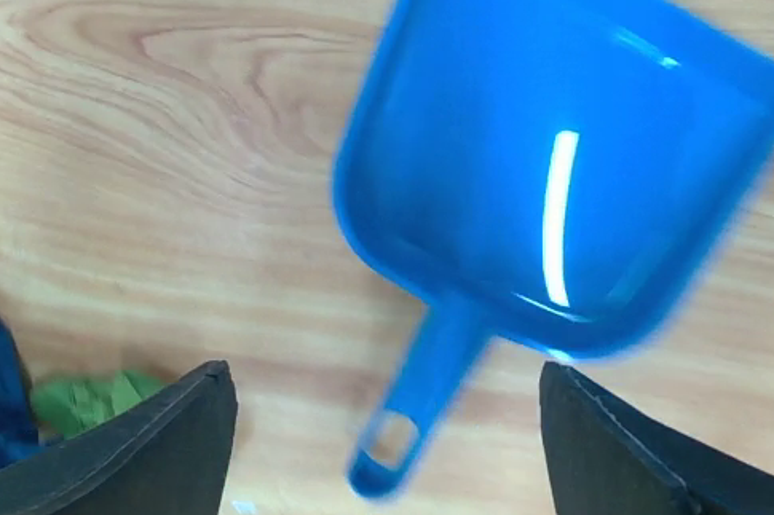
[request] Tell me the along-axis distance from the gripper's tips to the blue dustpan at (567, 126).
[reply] 10.3 cm.
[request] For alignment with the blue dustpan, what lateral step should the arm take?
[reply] Right: 6.3 cm.
